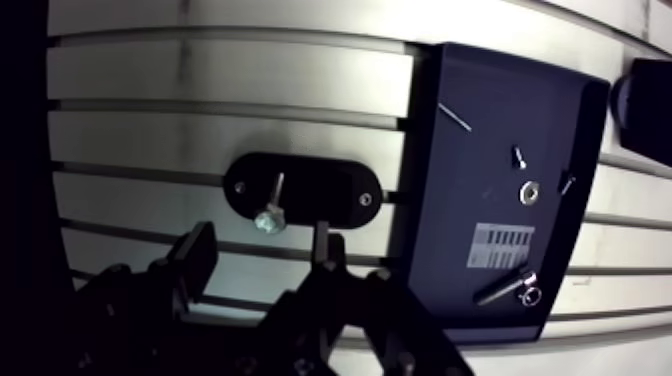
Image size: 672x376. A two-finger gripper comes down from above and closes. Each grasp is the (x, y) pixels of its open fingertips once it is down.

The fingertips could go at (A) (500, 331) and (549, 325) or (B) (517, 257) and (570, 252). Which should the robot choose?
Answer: B

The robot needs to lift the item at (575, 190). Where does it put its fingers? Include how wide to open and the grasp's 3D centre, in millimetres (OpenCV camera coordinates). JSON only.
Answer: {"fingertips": [[518, 250], [568, 274]], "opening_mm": 60, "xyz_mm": [165, 50, 261]}

